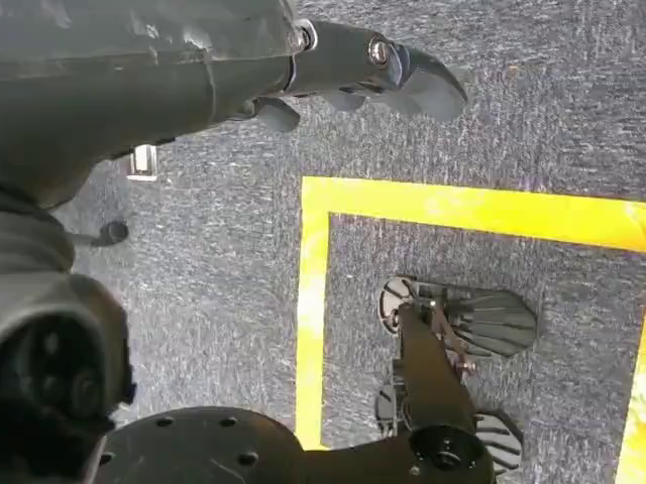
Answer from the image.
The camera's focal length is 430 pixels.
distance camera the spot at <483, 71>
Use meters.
The spot at <483, 71> lies at roughly 0.538 meters from the camera.

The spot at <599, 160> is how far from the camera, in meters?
Relative to the camera, the spot at <599, 160> sits at a depth of 0.477 meters.

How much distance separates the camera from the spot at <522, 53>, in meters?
The camera is separated from the spot at <522, 53> by 0.511 meters.

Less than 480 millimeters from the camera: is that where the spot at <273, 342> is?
no

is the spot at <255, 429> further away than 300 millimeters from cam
no

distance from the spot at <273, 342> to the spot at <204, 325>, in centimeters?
The spot at <204, 325> lies at a distance from the spot at <273, 342> of about 17.9 centimeters.

